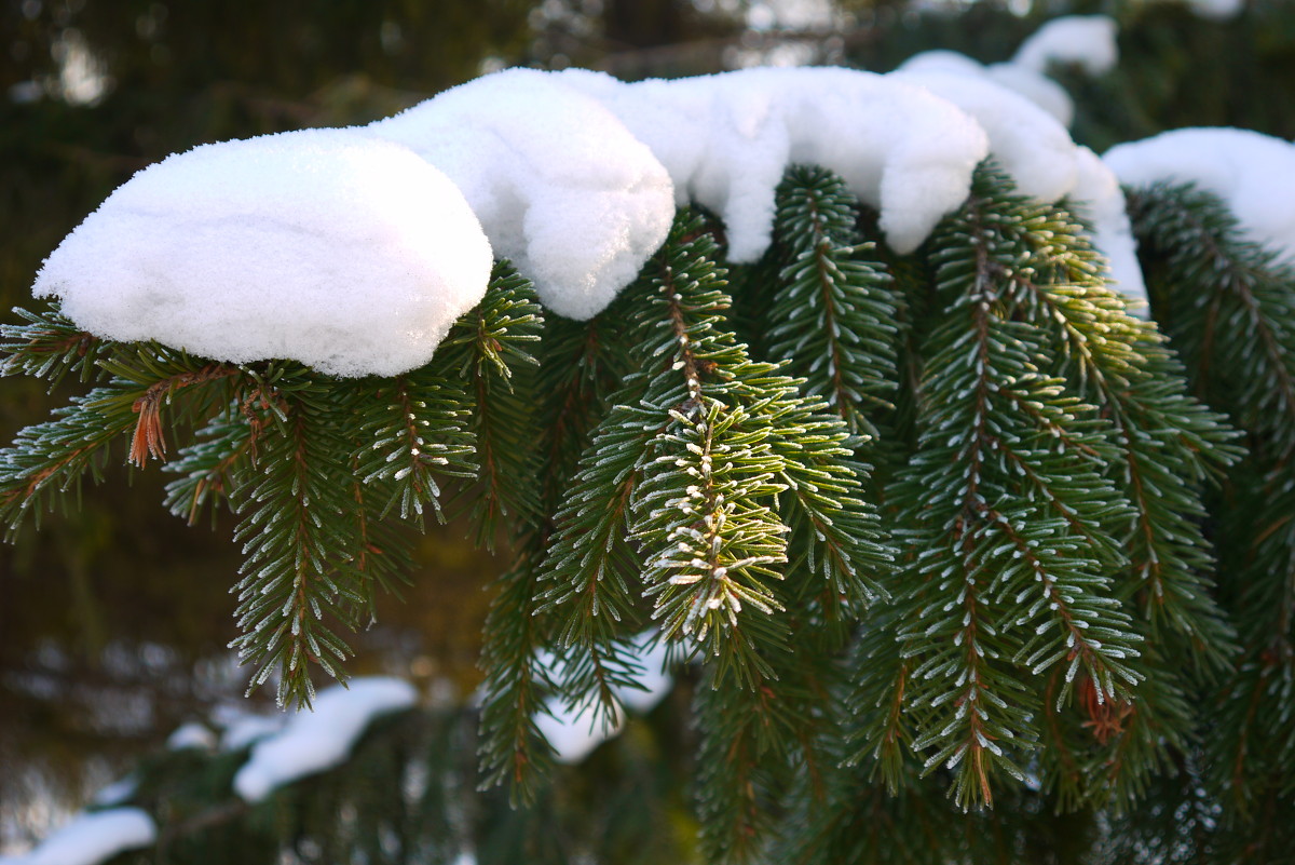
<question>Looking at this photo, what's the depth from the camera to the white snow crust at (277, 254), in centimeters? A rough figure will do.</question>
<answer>about 27 cm</answer>
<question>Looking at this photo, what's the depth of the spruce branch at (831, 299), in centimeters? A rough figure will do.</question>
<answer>about 33 cm</answer>
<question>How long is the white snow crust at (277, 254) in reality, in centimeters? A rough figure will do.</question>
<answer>about 11 cm</answer>
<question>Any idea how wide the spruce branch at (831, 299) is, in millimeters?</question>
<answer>about 40 mm</answer>
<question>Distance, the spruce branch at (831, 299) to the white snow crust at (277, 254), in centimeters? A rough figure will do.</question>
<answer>about 16 cm</answer>
